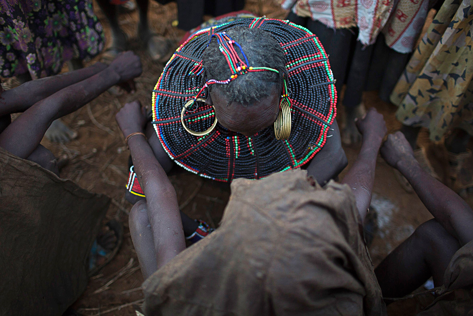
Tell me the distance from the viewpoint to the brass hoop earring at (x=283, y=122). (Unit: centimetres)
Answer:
About 84 cm from the camera.
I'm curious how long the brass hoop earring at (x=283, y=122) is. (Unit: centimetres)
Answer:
Around 8 cm, longest side.
